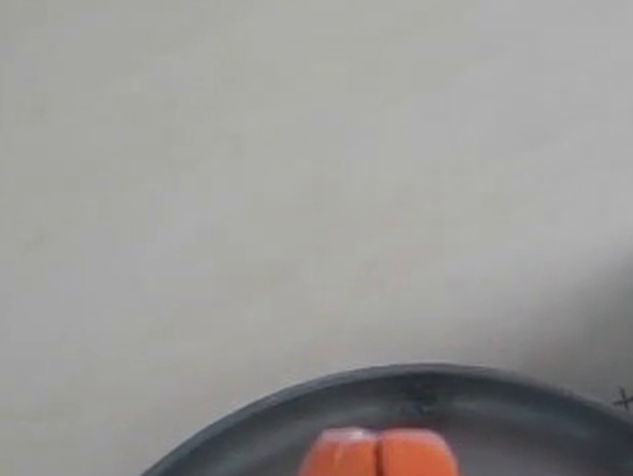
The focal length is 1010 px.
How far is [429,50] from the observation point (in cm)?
42.1

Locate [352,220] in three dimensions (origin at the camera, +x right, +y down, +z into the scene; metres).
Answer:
(0.014, -0.007, 0.385)

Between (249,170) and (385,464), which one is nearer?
(385,464)

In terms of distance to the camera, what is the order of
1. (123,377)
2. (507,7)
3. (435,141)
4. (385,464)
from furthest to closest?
(507,7)
(435,141)
(123,377)
(385,464)

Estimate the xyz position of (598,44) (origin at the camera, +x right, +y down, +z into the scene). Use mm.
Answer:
(116, -80, 414)

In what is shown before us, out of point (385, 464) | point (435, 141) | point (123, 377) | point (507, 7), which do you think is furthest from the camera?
point (507, 7)

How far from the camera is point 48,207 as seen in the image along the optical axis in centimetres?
40.0

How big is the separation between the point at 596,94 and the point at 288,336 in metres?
0.158

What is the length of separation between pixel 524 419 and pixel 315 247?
10.1 cm

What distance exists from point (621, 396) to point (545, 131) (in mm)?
111

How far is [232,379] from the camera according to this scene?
1.177ft

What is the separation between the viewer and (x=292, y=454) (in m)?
0.338

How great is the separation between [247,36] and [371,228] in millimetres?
108

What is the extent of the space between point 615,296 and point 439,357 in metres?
0.067

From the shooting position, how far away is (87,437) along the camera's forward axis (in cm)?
35.4

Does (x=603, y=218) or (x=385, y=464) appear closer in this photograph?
(x=385, y=464)

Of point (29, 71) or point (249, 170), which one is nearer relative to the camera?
point (249, 170)

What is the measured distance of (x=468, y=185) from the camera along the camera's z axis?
388 mm

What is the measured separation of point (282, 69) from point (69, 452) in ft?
0.571

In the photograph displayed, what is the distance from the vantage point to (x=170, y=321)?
1.220 feet

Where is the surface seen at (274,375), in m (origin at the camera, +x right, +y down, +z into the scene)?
(-0.015, 0.048, 0.358)

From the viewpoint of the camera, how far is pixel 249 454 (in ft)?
1.103

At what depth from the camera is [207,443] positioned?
1.089 ft
